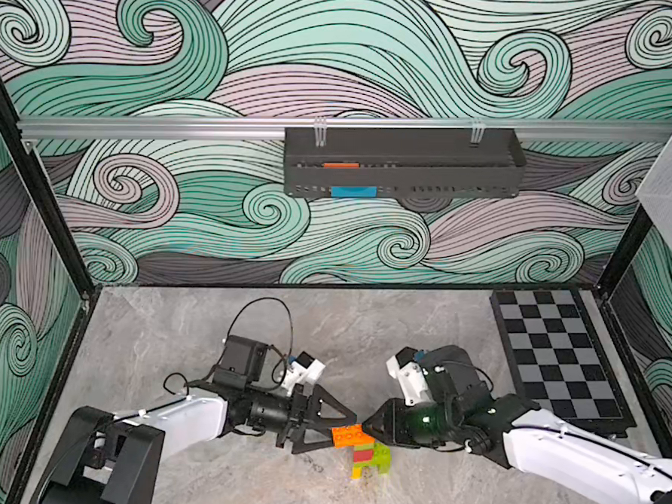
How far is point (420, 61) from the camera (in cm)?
90.3
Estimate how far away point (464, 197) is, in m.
1.112
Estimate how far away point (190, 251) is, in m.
1.230
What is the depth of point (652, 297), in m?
1.116
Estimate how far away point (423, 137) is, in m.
0.960
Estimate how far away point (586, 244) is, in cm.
119.6
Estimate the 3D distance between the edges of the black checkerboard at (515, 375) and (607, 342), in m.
0.207
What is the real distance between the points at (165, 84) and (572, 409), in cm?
91.2
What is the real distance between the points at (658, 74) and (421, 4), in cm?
42.3
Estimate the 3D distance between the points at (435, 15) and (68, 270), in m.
0.884
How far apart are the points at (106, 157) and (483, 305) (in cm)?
83.1
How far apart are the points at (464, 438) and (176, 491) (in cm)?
51.5
